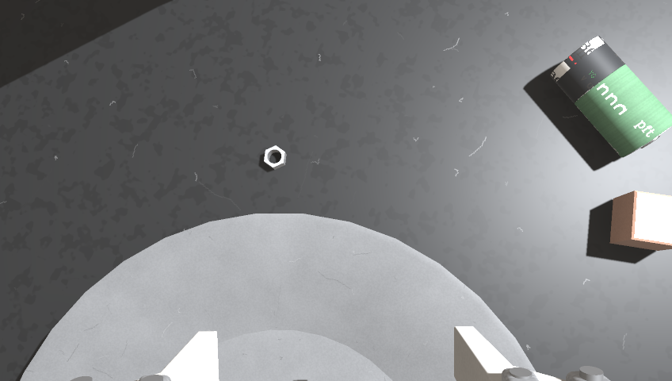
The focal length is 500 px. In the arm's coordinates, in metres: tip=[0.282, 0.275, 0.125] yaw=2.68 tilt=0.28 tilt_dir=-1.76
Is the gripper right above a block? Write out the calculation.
Block: pixel (642, 221)
Going straight down, the gripper lands at: (349, 330)
Error right in the image ≈ 0.124 m
Error up in the image ≈ 0.044 m
Image right, in the arm's axes = (cos(yaw), sin(yaw)) = (cos(2.68), sin(2.68)) = (-0.895, 0.445)
Image up, in the arm's axes = (-sin(yaw), cos(yaw)) = (-0.445, -0.895)
Move = error right × image right + error up × image up = 0.124 × (-0.895, 0.445) + 0.044 × (-0.445, -0.895) = (-0.131, 0.016) m
Goal = tip + move = (0.282, 0.275) + (-0.131, 0.016) = (0.151, 0.291) m
Length of the move = √((-0.131)² + 0.016²) = 0.132 m
Lined up (within 0.02 m)? 0.132 ≥ 0.02, so no
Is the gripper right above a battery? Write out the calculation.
Battery: pixel (612, 97)
Going straight down, the gripper lands at: (349, 330)
Error right in the image ≈ 0.116 m
Error up in the image ≈ 0.097 m
Image right, in the arm's axes = (cos(yaw), sin(yaw)) = (cos(2.68), sin(2.68)) = (-0.895, 0.445)
Image up, in the arm's axes = (-sin(yaw), cos(yaw)) = (-0.445, -0.895)
Move = error right × image right + error up × image up = 0.116 × (-0.895, 0.445) + 0.097 × (-0.445, -0.895) = (-0.147, -0.035) m
Goal = tip + move = (0.282, 0.275) + (-0.147, -0.035) = (0.135, 0.240) m
Length of the move = √((-0.147)² + (-0.035)²) = 0.151 m
Lined up (within 0.02 m)? 0.151 ≥ 0.02, so no
